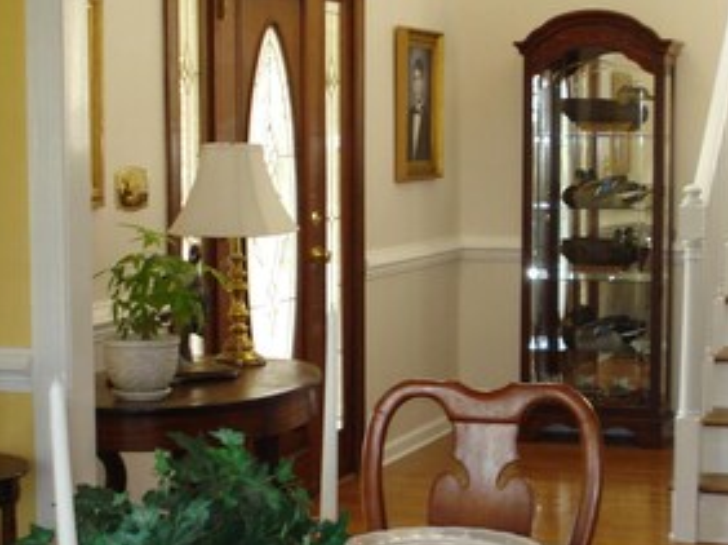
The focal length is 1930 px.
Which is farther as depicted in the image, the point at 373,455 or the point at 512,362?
the point at 512,362

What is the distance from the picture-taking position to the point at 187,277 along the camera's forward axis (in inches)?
192

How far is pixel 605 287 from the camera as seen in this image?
8612mm

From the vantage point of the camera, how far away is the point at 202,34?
20.7 ft

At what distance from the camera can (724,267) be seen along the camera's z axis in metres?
7.53

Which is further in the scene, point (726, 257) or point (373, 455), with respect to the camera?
point (726, 257)

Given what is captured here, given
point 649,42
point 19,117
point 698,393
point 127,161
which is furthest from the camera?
point 649,42

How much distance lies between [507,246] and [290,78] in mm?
2300

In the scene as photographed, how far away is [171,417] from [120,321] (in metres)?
0.34

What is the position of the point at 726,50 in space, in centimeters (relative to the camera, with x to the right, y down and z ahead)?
(140, -86, 747)

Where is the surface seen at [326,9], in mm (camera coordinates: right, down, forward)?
(-143, -1008, 7405)

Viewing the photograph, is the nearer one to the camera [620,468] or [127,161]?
[127,161]

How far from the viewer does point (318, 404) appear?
18.6 feet

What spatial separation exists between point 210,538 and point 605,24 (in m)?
6.72

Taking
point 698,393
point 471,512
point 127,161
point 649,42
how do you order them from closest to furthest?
point 471,512
point 127,161
point 698,393
point 649,42

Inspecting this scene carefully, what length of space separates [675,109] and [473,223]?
1095 mm

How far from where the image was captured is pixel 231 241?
638 cm

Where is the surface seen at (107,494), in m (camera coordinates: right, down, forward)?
(-0.30, 0.26, 2.21)

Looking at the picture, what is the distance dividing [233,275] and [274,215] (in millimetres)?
639

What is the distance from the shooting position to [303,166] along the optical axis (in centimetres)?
719

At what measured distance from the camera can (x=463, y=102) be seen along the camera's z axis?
29.9 ft

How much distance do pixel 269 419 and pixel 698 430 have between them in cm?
233

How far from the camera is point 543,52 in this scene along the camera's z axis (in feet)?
28.3
